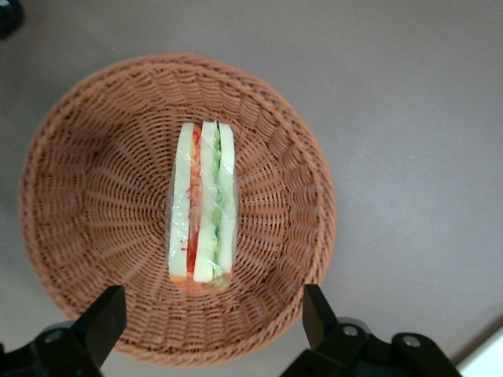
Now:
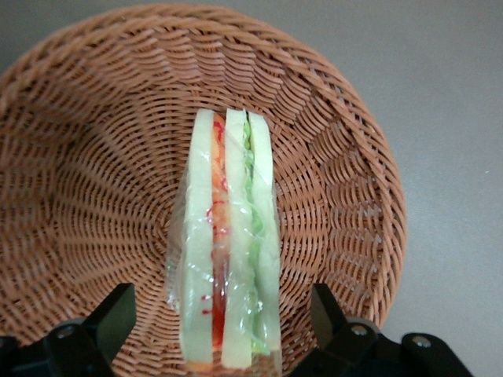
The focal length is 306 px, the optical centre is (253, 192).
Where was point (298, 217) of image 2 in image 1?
[263, 198]
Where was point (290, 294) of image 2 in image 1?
[262, 259]
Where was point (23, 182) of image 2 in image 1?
[64, 182]
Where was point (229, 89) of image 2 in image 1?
[206, 107]
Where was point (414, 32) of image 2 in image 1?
[343, 55]
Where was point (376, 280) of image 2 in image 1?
[316, 239]
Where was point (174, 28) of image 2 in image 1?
[161, 70]
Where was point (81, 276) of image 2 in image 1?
[106, 252]
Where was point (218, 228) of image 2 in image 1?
[194, 200]
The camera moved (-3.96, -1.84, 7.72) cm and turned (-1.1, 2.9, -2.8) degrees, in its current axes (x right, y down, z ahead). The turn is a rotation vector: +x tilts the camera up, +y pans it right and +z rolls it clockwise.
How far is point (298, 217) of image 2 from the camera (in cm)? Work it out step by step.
Match in image 1: (263, 198)
Lens distortion: small
Without the rotation = (263, 198) rotated by (1.1, -2.9, 2.8) degrees = (247, 192)
Shift in x = 247 - 298 = -51 px
Pixels from centre = 247 - 253 = -6 px
Depth = (focal length × move right - pixels from centre × move ahead) / shift = (306 × (-3.96) - (-6) × 7.72) / (-51) = (-1211.76 - (-46.32)) / (-51) = -1165.44 / (-51) = 22.9 cm
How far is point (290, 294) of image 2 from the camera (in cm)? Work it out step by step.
Match in image 1: (262, 259)
Lens distortion: small
Without the rotation = (262, 259) rotated by (1.1, -2.9, 2.8) degrees = (243, 253)
Shift in x = 243 - 290 = -47 px
Pixels from centre = 243 - 253 = -10 px
Depth = (focal length × move right - pixels from centre × move ahead) / shift = (306 × (-3.96) - (-10) × 7.72) / (-47) = (-1211.76 - (-77.2)) / (-47) = -1134.56 / (-47) = 24.1 cm
